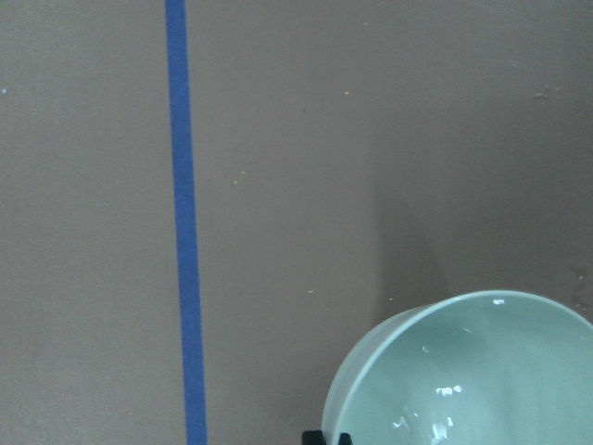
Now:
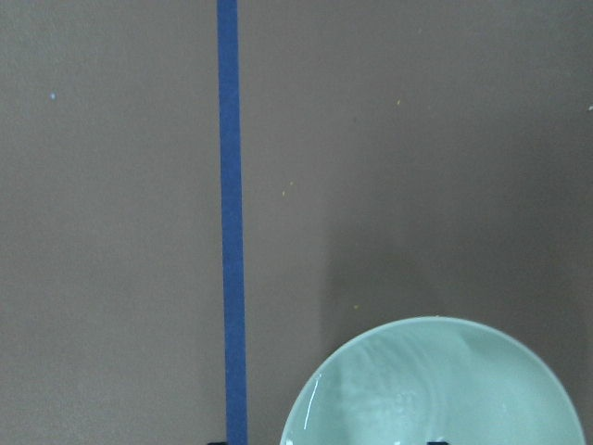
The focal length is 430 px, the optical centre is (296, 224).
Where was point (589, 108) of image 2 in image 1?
out of view
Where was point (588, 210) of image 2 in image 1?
out of view
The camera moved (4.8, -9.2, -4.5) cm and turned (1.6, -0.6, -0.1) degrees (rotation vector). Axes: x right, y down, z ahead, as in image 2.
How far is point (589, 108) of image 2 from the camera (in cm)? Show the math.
Same point in image 1: out of view, so can't triangulate
Depth by eye ≈ 27.5 cm
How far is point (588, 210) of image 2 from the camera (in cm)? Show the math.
Same point in image 1: out of view, so can't triangulate
Depth by eye ≈ 27.0 cm
